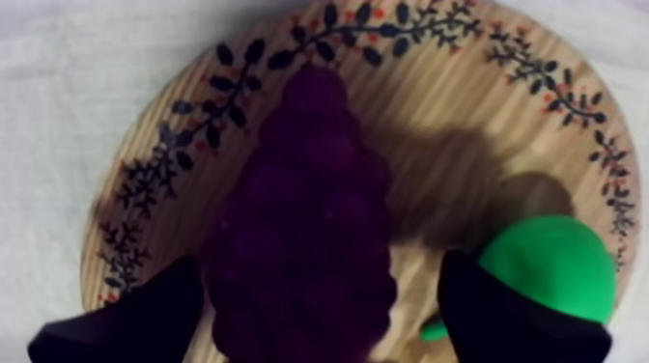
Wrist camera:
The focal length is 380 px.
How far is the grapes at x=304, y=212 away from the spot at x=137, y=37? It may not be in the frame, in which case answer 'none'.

8.6 centimeters.

